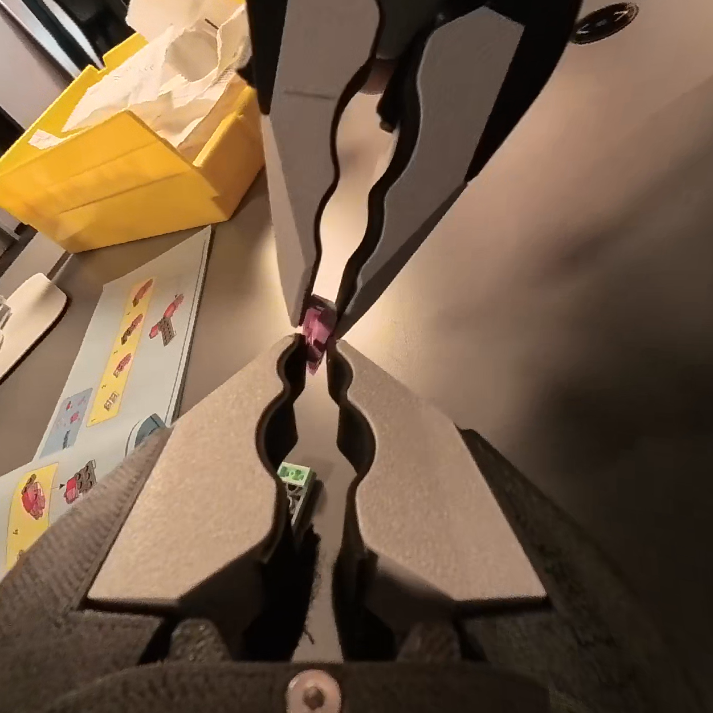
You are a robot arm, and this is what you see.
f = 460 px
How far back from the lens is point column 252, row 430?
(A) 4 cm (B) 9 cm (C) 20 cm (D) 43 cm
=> B
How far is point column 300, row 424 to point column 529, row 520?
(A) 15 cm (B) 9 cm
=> A
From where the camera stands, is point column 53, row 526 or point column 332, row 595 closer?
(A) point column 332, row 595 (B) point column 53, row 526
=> B
